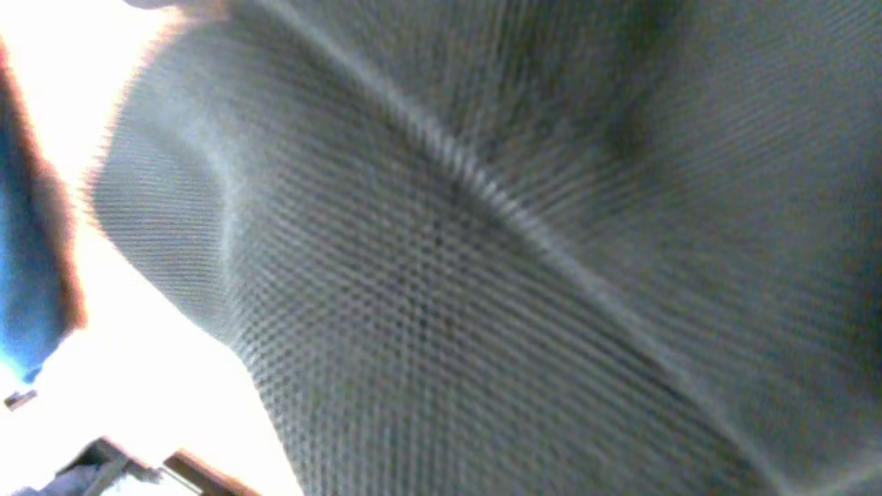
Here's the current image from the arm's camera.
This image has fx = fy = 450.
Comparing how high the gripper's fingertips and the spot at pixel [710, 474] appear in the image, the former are higher.
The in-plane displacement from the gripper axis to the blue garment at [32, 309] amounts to 10.3 in to the left and 3.4 in down.
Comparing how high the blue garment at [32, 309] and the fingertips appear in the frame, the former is higher.
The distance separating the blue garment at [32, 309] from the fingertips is 12.7 in.
